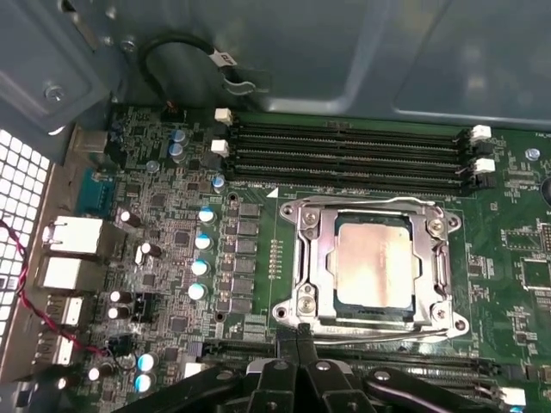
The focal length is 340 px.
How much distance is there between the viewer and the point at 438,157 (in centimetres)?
19.9

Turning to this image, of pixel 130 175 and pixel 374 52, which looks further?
pixel 130 175

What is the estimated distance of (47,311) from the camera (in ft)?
0.539

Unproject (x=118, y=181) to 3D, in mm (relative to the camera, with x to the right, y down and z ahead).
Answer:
(-91, -17, 200)

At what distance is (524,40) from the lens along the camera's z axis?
0.147 meters

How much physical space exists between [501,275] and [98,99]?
0.227 metres

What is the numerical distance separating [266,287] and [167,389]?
9.3 cm

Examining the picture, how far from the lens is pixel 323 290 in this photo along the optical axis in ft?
0.579

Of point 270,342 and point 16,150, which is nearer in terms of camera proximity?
point 16,150

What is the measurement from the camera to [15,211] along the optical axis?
14.4 cm

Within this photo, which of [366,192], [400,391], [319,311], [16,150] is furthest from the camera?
[366,192]

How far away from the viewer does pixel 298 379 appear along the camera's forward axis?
0.377 feet

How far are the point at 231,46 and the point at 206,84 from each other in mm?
33

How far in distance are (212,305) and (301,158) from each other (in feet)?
0.315

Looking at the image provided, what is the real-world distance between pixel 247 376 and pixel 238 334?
0.070 m

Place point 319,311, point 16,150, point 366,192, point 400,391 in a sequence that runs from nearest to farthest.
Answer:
point 400,391 → point 16,150 → point 319,311 → point 366,192

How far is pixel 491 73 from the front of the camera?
6.64 inches

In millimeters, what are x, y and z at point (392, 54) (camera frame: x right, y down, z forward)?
(56, -74, 161)

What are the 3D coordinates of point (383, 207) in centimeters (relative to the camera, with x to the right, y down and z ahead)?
(6.2, -0.1, 19.3)

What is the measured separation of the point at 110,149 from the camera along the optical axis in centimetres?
18.5

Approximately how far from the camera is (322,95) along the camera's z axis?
201 mm

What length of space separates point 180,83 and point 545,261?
227mm
